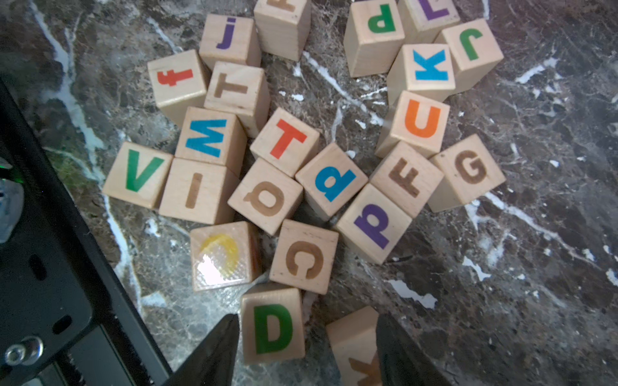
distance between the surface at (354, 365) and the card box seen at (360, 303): Not in the image
